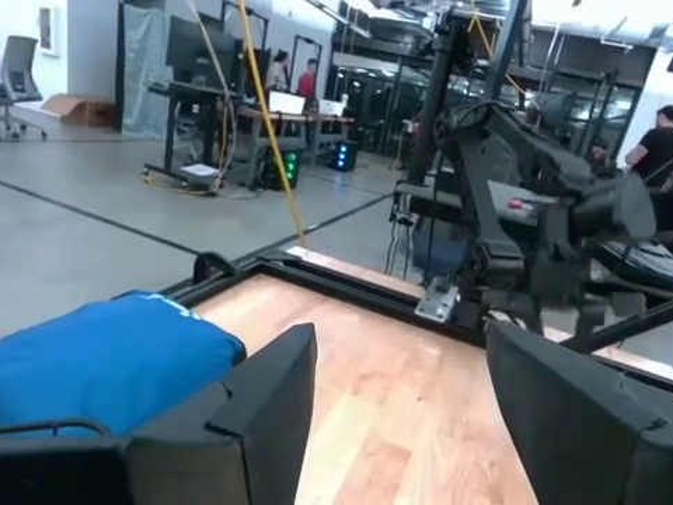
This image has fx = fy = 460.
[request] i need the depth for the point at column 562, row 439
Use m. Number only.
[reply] 0.073
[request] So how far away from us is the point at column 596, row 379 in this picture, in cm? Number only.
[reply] 7.1
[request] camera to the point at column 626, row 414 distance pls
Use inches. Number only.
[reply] 2.3
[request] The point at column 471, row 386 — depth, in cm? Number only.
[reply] 59.4
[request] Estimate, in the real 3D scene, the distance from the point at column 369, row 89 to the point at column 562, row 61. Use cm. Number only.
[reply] 225.7
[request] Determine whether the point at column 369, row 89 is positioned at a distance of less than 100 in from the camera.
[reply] No.
